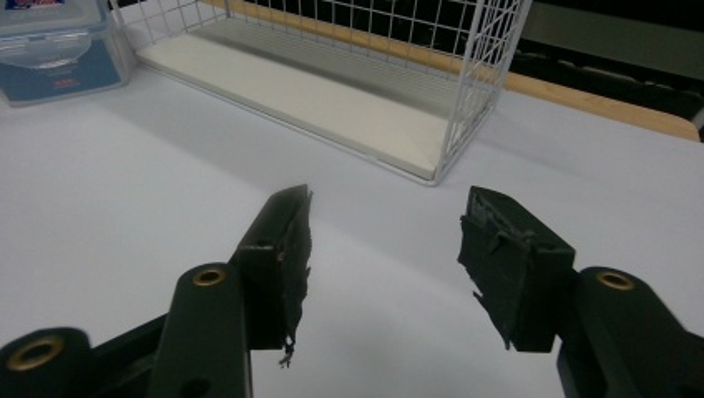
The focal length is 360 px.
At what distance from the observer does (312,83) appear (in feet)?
1.269

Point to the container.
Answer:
[53, 42]

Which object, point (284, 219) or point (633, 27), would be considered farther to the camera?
point (633, 27)

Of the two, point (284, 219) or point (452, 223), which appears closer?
point (284, 219)

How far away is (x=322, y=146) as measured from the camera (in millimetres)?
331

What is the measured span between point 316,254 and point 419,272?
70 mm

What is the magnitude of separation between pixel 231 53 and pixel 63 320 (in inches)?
13.25

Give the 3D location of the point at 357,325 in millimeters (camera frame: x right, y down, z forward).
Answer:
(4, 74, 210)

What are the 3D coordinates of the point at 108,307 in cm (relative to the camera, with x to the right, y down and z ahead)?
(-14.5, 6.5, 21.4)

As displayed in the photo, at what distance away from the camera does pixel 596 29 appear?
1397 mm

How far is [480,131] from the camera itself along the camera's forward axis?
14.01 inches

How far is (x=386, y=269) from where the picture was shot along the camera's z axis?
23.8 centimetres

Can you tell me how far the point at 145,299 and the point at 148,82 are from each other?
0.292 m

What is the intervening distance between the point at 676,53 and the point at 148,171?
1.759 meters

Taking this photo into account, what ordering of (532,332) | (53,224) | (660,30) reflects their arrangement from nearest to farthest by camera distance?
(532,332) < (53,224) < (660,30)

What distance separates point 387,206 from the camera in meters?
0.280

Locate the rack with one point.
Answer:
[488, 75]

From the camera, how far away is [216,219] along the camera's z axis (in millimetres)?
266

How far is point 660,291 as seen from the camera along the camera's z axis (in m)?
0.232
